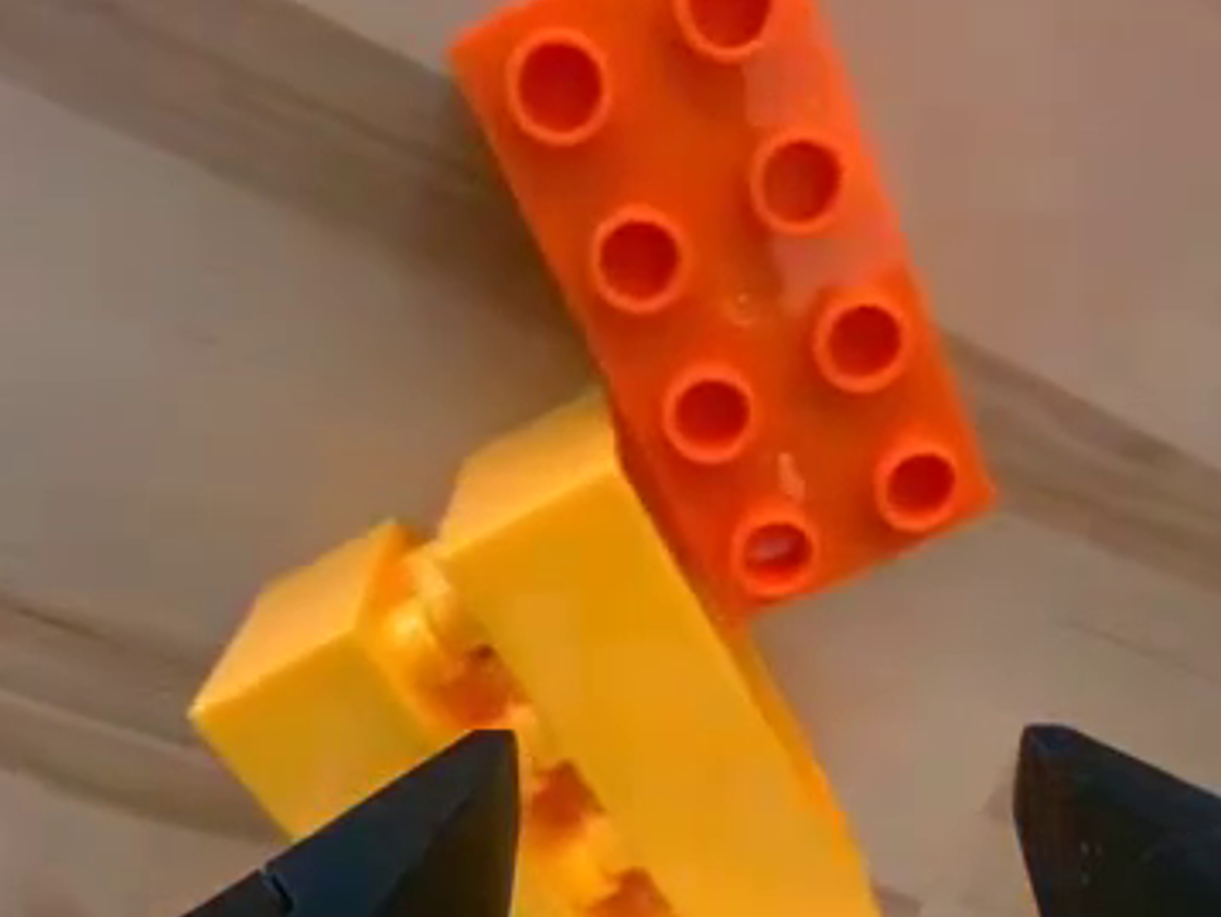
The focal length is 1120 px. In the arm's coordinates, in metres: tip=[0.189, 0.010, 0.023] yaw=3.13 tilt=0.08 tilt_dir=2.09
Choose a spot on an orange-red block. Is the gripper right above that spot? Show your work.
Orange-red block: at (741, 284)
Where the gripper would land: (794, 777)
Gap right in the picture ≈ -0.006 m
Gap up in the picture ≈ 0.047 m
Picture right, in the arm's axes = (cos(yaw), sin(yaw)) = (cos(3.13), sin(3.13)) = (-1.000, 0.012)
Picture up, in the arm's axes = (-sin(yaw), cos(yaw)) = (-0.012, -1.000)
Move = gap right × picture right + gap up × picture up = -0.006 × (-1.000, 0.012) + 0.047 × (-0.012, -1.000) = (0.005, -0.047) m
Target = tip + move = (0.189, 0.010) + (0.005, -0.047) = (0.194, -0.037) m
Length of the move = √(0.005² + (-0.047)²) = 0.047 m
Lined up (within 0.02 m)? 0.047 ≥ 0.02, so no
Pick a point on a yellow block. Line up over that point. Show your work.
Yellow block: at (578, 761)
Where the gripper would land: (794, 777)
Gap right in the picture ≈ -0.022 m
Gap up in the picture ≈ 0.003 m
Picture right, in the arm's axes = (cos(yaw), sin(yaw)) = (cos(3.13), sin(3.13)) = (-1.000, 0.012)
Picture up, in the arm's axes = (-sin(yaw), cos(yaw)) = (-0.012, -1.000)
Move = gap right × picture right + gap up × picture up = -0.022 × (-1.000, 0.012) + 0.003 × (-0.012, -1.000) = (0.022, -0.003) m
Target = tip + move = (0.189, 0.010) + (0.022, -0.003) = (0.211, 0.007) m
Length of the move = √(0.022² + (-0.003)²) = 0.022 m
Lined up before the move (within 0.02 m)? 0.022 ≥ 0.02, so no
